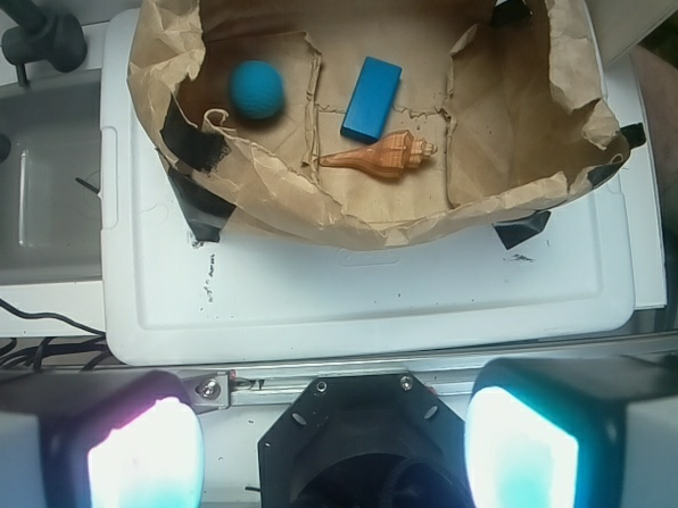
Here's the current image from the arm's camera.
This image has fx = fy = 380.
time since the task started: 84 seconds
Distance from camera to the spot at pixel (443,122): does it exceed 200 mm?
Yep.
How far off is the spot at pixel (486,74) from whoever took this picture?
300 mm.
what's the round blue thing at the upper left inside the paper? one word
ball
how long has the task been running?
84 seconds
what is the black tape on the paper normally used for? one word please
sticking
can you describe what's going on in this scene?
a wrist or gripper camera is looking down at an open brown paper bag held with black tape on a white plastic surface. a few small objects are lying inside it, and there are some dark cables and a grey basin off to the left. glowing gripper parts show up along the bottom edge.
